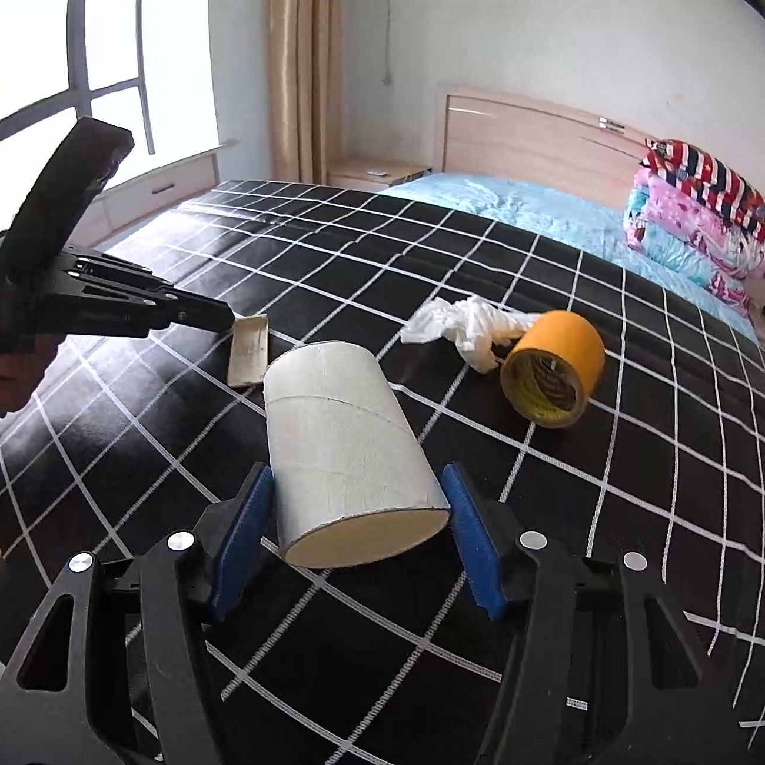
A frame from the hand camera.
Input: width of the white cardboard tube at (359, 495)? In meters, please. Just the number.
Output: 0.052
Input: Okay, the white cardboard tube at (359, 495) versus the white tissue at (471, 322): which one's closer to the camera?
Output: white cardboard tube
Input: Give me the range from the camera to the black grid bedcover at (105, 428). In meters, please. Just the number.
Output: 0.180
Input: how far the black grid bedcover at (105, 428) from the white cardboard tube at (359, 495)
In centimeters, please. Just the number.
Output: 17.7
